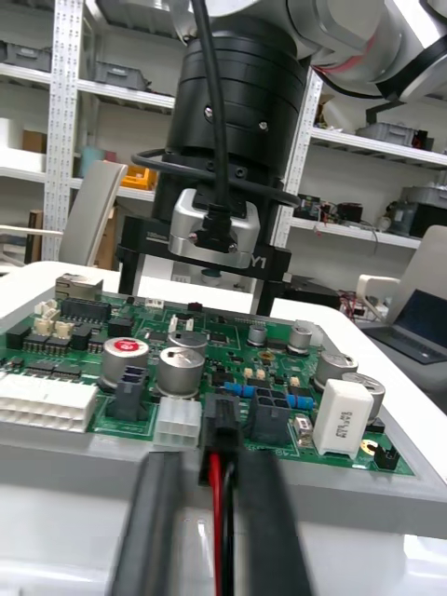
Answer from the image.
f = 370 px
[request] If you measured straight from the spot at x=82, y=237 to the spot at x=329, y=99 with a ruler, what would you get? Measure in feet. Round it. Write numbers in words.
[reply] Eight feet
